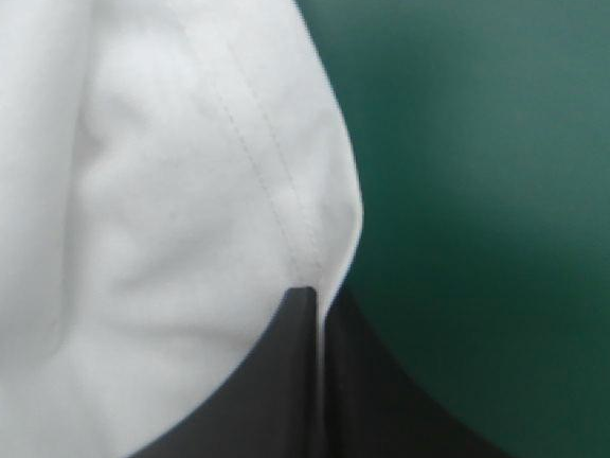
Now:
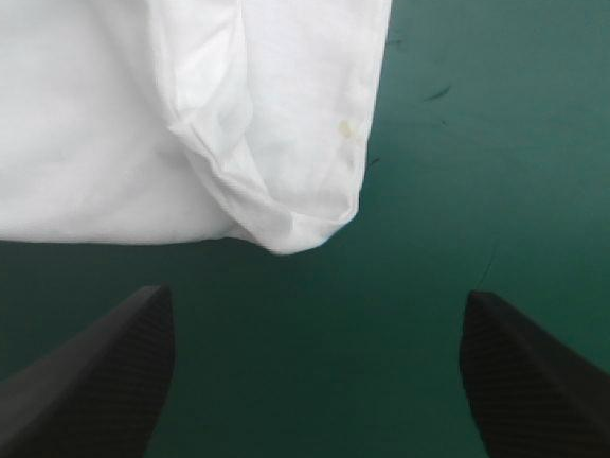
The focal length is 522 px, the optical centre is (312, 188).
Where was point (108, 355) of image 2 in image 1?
on the gripper
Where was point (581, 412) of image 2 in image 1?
on the gripper
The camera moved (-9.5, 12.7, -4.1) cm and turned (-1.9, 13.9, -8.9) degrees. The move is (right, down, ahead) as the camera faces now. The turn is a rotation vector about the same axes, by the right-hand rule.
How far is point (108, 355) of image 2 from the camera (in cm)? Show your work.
In image 1: it moves with the camera, so can't triangulate
Estimated depth ~ 8.8 cm
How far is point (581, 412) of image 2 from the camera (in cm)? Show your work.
In image 1: it moves with the camera, so can't triangulate
Estimated depth ~ 7.3 cm
